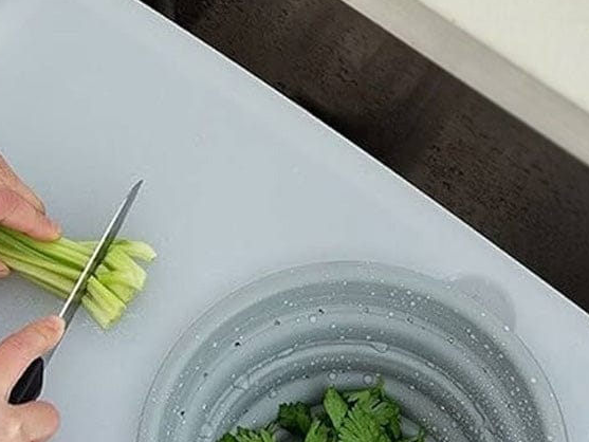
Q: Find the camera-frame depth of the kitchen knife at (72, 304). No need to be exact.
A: ~112 cm
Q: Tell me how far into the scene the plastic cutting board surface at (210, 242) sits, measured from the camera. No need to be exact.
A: ~115 cm
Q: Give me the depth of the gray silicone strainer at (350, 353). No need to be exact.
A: ~117 cm
